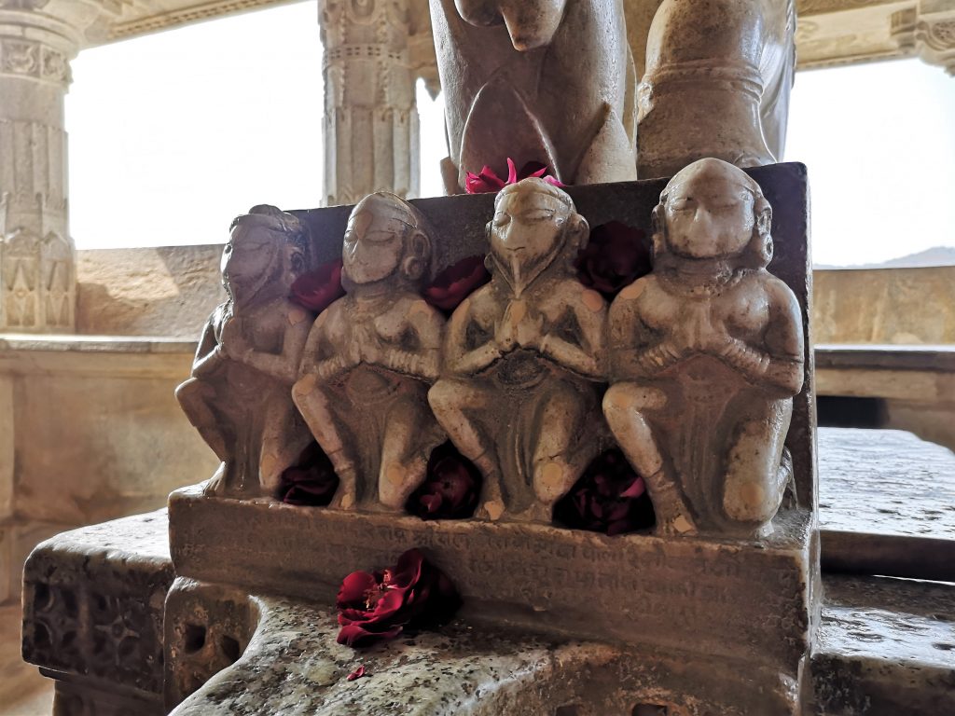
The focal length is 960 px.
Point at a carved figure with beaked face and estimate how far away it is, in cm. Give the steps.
Location: (707, 359)
Edges: (707, 530), (710, 158)
Apparent size = sqrt((710 - 707)^2 + (530 - 158)^2) = 372 px
Real size: about 21.1 cm
Depth = focal length * real size / apparent size = 960 * 21.1 / 372 = 54.5 cm
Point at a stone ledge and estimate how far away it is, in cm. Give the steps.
Location: (527, 572)
Edges: (173, 530), (809, 601)
Apparent size = sqrt((809 - 173)^2 + (601 - 530)^2) = 640 px
Real size: about 37.6 cm
Depth = focal length * real size / apparent size = 960 * 37.6 / 640 = 56.4 cm
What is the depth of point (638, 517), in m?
0.56
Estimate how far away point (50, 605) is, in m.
0.73
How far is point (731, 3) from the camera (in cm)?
69.0
